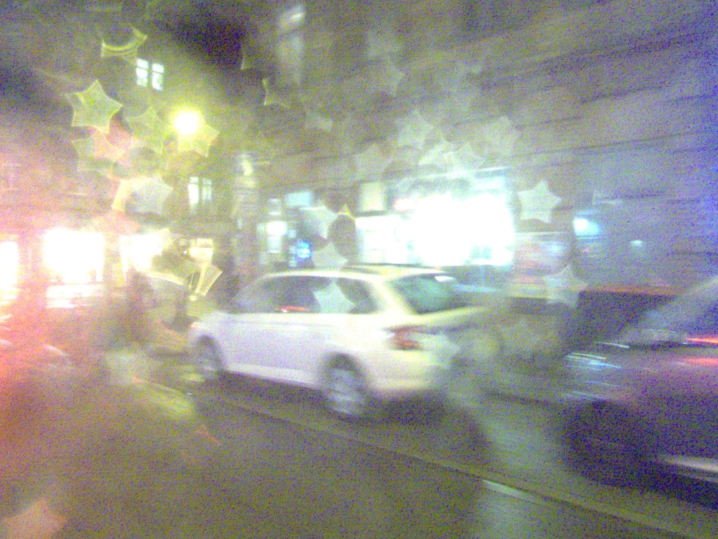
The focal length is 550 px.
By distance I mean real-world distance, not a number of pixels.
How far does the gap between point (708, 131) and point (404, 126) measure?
526 centimetres

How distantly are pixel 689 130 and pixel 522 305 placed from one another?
3.46m

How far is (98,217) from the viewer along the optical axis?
3305cm

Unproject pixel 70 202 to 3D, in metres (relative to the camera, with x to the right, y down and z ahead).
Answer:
(-16.46, -3.74, 32.00)

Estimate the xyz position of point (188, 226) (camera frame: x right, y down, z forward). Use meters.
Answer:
(-11.37, -2.83, 37.32)

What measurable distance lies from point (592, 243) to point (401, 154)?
4.10m

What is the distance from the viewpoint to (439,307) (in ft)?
16.9

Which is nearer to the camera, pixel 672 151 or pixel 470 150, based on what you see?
pixel 672 151

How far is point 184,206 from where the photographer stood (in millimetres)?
37137

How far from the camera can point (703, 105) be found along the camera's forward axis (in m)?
7.29

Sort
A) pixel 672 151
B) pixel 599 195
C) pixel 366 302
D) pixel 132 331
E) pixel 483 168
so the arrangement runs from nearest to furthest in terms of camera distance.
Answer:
pixel 366 302 < pixel 672 151 < pixel 599 195 < pixel 483 168 < pixel 132 331

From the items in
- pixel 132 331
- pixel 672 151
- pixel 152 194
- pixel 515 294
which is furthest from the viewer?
pixel 152 194

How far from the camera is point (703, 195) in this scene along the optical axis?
23.9 feet

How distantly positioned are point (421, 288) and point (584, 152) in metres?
4.65

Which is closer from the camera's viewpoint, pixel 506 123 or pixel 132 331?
pixel 506 123

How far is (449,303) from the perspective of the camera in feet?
17.3

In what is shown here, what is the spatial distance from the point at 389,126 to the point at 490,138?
2.33 metres

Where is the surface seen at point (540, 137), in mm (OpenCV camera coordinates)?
(2942, -2071, 8860)

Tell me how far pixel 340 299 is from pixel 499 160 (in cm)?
499

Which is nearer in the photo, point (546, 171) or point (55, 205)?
point (546, 171)

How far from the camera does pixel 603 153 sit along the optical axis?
825 cm

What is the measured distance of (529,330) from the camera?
888 cm

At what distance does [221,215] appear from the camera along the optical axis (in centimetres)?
3906
